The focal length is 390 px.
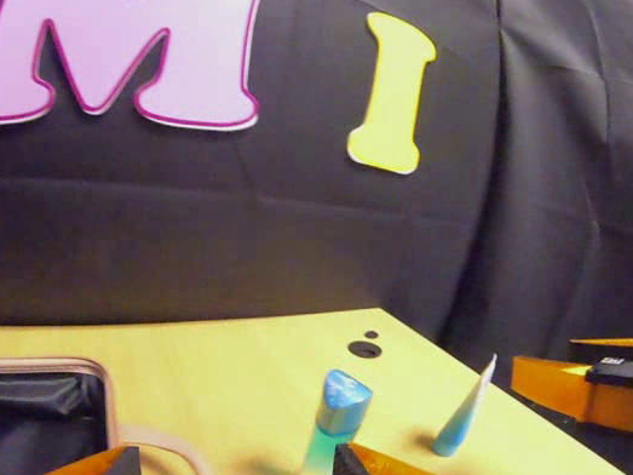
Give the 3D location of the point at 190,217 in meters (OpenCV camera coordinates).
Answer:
(-0.156, -0.030, 0.473)

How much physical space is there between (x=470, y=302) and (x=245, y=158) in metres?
0.596

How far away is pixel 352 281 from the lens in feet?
2.159

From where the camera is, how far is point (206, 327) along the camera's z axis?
0.533 metres

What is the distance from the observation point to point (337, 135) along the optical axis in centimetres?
53.3

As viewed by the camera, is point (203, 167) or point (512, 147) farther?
point (512, 147)

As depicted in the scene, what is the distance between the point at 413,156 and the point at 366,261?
0.693ft

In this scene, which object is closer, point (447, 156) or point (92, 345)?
point (92, 345)

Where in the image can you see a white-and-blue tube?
(465,412)

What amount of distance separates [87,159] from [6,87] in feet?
0.458

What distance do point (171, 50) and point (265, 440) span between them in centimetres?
48.4

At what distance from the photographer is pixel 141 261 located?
46.1cm

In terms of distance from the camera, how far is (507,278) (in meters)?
0.755

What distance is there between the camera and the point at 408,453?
13.70 inches

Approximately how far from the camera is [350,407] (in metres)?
0.233

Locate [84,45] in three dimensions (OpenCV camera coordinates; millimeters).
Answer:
(-231, -245, 317)

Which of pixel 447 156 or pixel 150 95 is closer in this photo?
pixel 150 95

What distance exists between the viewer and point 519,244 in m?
0.743

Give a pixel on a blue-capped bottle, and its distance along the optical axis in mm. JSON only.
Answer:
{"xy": [328, 433], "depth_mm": 241}
